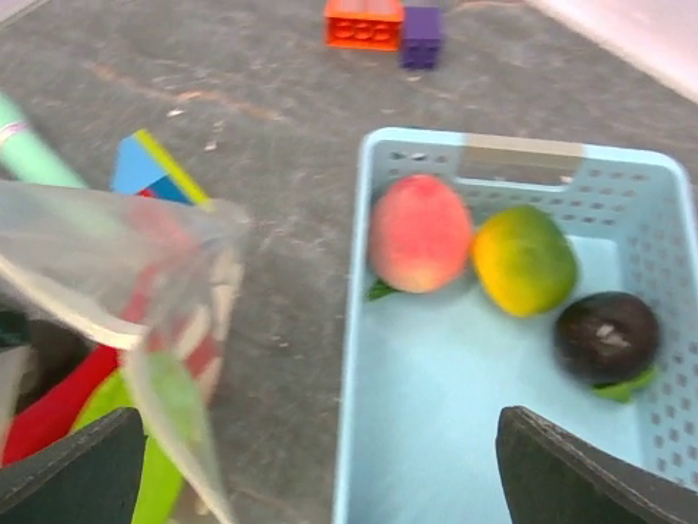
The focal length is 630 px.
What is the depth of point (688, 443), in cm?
35.9
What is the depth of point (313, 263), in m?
0.459
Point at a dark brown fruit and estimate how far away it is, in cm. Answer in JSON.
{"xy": [606, 328], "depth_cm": 38.1}
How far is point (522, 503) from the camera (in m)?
0.129
